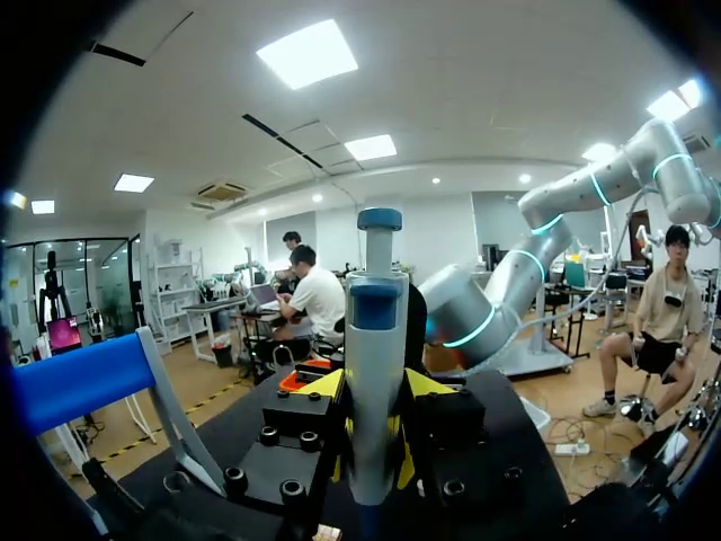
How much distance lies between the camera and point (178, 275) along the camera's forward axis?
3.621m

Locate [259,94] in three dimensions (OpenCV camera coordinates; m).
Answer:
(-0.951, -1.601, 1.408)

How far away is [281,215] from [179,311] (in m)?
3.459

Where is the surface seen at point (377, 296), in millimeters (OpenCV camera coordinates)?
(2, 5, 82)

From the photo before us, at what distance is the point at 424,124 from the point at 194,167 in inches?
118.72

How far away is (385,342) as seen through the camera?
84 millimetres

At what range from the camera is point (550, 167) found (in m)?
2.900

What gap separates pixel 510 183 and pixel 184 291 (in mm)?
6747

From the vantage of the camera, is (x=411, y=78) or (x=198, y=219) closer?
(x=411, y=78)

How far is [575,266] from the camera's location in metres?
1.747

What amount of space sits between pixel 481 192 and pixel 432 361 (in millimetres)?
4294

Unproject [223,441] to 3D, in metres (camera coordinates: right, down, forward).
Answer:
(-0.298, 0.324, 0.334)

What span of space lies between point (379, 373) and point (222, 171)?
3.778m

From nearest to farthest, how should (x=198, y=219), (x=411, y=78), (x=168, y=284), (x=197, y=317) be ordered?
(x=411, y=78), (x=168, y=284), (x=197, y=317), (x=198, y=219)

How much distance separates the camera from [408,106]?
6.296ft

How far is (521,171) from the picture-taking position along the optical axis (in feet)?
11.010

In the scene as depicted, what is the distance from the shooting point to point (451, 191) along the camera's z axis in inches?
187.65

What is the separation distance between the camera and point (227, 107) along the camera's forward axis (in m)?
1.436

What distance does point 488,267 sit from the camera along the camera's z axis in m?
4.758

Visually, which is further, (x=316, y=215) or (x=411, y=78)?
(x=316, y=215)

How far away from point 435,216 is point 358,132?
3039 millimetres

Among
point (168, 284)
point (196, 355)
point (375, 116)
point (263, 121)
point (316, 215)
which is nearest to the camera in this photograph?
point (263, 121)

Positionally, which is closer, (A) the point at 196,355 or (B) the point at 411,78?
(B) the point at 411,78
